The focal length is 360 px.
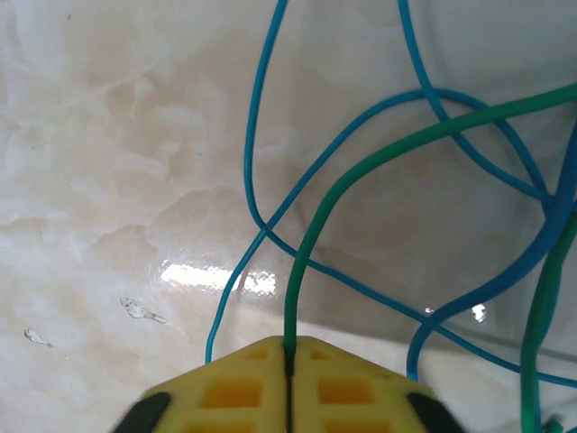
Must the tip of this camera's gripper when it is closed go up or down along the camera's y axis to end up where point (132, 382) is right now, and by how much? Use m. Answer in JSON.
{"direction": "down", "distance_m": 0.024}

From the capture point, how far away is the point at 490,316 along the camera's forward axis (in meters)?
0.09

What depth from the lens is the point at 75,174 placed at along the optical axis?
10.7 cm

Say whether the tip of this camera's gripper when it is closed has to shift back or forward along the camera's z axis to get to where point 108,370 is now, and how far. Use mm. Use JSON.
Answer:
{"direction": "forward", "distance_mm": 37}

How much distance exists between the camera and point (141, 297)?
0.12 m

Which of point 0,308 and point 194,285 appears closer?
point 194,285

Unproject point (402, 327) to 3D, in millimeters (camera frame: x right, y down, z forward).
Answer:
(31, 29, 97)

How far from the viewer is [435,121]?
79 millimetres

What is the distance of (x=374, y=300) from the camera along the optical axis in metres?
0.10

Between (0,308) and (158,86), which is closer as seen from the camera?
(158,86)

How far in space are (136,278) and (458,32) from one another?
110 mm

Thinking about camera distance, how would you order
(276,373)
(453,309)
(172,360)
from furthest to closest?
1. (172,360)
2. (453,309)
3. (276,373)

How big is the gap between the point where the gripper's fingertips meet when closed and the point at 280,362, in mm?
18

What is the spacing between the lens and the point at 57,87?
0.325 ft

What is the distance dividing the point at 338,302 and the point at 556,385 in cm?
6.0

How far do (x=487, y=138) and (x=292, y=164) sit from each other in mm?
45

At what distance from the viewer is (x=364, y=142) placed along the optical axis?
0.277 feet

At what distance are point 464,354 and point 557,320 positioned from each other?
24 millimetres

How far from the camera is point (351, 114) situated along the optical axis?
0.08 m

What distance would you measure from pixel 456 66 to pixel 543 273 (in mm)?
51

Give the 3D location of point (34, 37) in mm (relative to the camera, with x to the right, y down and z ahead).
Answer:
(-69, -50, 96)

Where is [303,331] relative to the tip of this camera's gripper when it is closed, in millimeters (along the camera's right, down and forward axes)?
(4, -2, 12)

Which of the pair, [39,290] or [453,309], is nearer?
[453,309]

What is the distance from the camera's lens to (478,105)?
7.6 cm

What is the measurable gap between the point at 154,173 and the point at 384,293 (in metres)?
0.07

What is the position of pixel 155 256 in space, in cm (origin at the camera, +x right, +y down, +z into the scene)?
(-4.1, 1.1, 10.9)

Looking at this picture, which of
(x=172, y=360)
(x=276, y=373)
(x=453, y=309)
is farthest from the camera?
(x=172, y=360)
